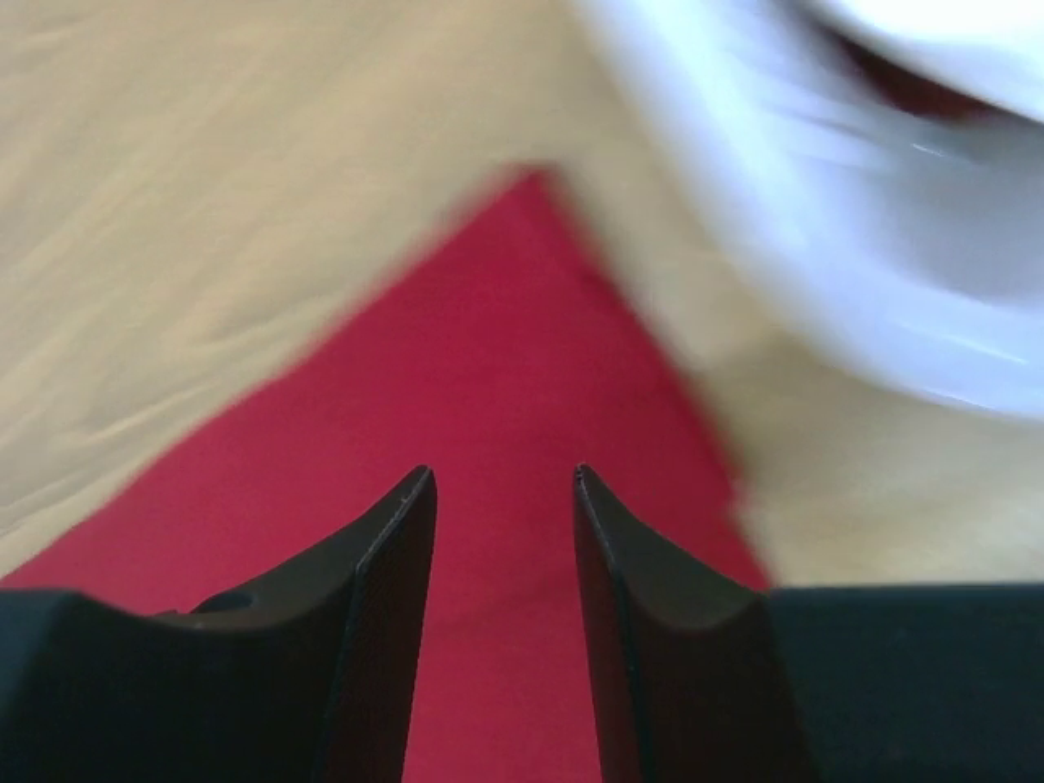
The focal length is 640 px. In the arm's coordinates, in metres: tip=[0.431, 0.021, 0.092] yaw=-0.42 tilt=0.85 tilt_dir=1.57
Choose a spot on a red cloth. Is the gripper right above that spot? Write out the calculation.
Red cloth: at (501, 367)
Where the gripper would land: (600, 430)
Gap right in the picture ≈ -0.035 m
Gap up in the picture ≈ 0.020 m
Picture right, in the arm's axes = (cos(yaw), sin(yaw)) = (cos(-0.42), sin(-0.42)) = (0.913, -0.408)
Picture up, in the arm's axes = (-sin(yaw), cos(yaw)) = (0.408, 0.913)
Move = gap right × picture right + gap up × picture up = -0.035 × (0.913, -0.408) + 0.020 × (0.408, 0.913) = (-0.024, 0.033) m
New position = tip + move = (0.431, 0.021) + (-0.024, 0.033) = (0.407, 0.054) m
Length of the move = √((-0.024)² + 0.033²) = 0.041 m
Lined up (within 0.02 m)? 0.041 ≥ 0.02, so no
